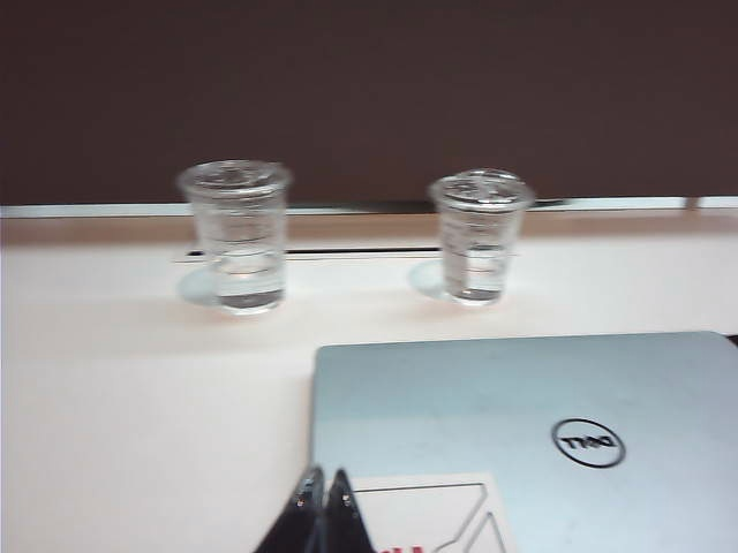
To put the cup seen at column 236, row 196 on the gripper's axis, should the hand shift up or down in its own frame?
For pointing at the cup seen at column 236, row 196, the required vertical shift in the tool frame is down.
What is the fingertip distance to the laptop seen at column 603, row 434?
From the end effector fingertips to the laptop seen at column 603, row 434 it is 0.273 metres.
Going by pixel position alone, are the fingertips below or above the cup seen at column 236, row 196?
In the photo, the fingertips are below the cup seen at column 236, row 196.
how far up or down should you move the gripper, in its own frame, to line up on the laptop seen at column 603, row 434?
The TCP, moving up or down in the gripper frame to center on the laptop seen at column 603, row 434, needs to go 0.158 metres down.
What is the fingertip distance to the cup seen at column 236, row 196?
From the end effector fingertips to the cup seen at column 236, row 196 it is 0.365 metres.
